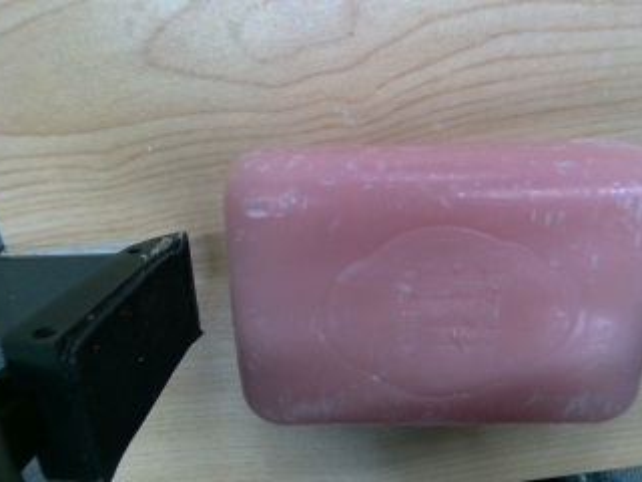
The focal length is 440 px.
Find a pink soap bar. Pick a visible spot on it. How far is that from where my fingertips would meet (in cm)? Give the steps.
Where the fingertips would meet: at (404, 249), depth ≈ 11.2 cm
Pink soap bar: at (448, 268), depth ≈ 6.4 cm
Forward = object depth - fingertip depth = 6.4 - 11.2 = -4.8 cm
Right of the fingertips ≈ 0.2 cm
Down from the fingertips ≈ 0.2 cm
Straight-line distance = sqrt(forward^2 + right^2 + down^2) = sqrt((-4.8)^2 + 0.2^2 + 0.2^2) = 4.8 cm
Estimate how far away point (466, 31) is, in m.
0.087
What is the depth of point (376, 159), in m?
0.062
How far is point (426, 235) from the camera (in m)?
0.062
